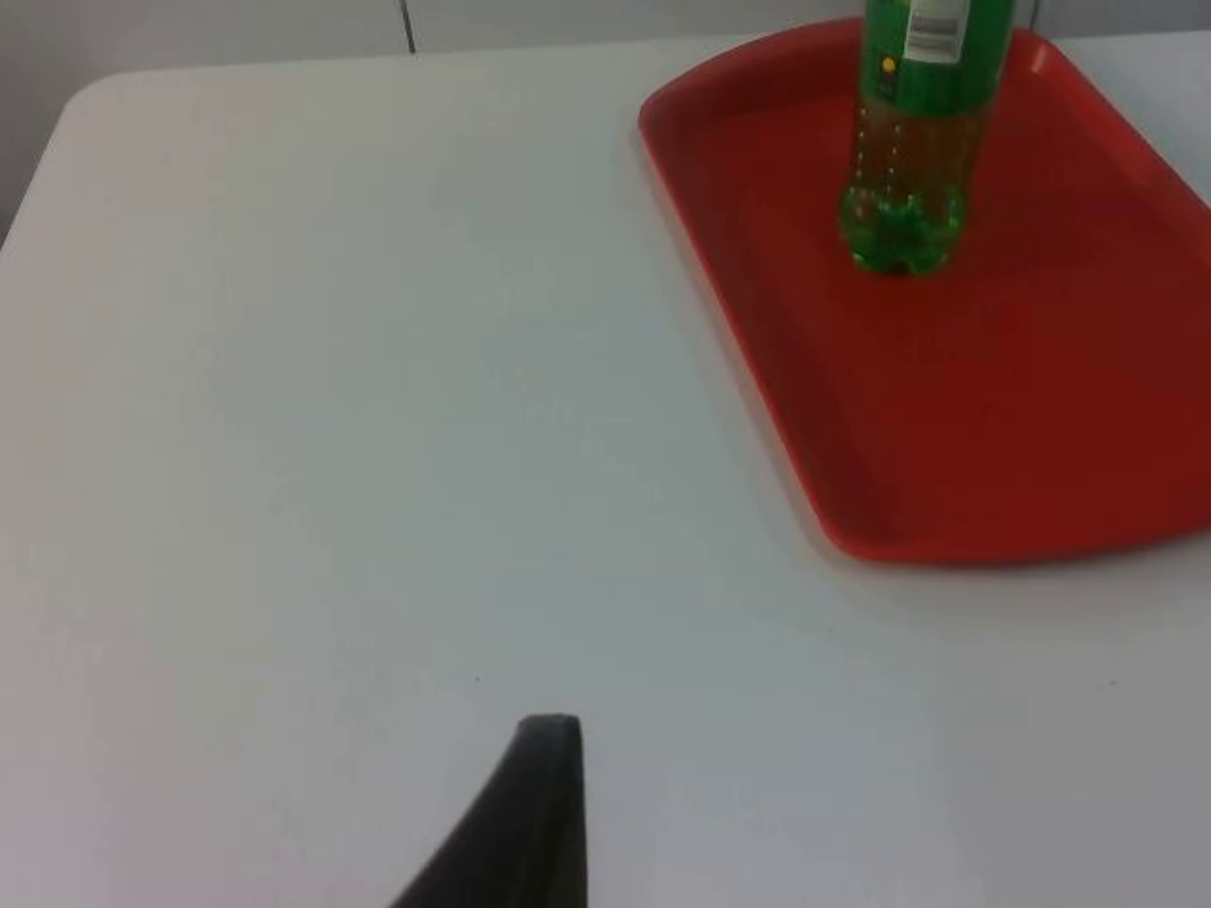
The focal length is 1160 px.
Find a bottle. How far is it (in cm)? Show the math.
Location: (931, 52)
Edges: (855, 125), (979, 140)
Size in pixels = √((979 - 855)² + (140 - 125)²) = 125 px
Actual size ≈ 5.6 cm
Depth = focal length · actual size / size in pixels = 1160 · 5.6 / 125 = 52.0 cm
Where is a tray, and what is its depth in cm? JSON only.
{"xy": [1003, 407], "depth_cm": 52.6}
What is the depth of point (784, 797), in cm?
41.1
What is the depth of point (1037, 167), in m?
0.64
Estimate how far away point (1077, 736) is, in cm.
42.2
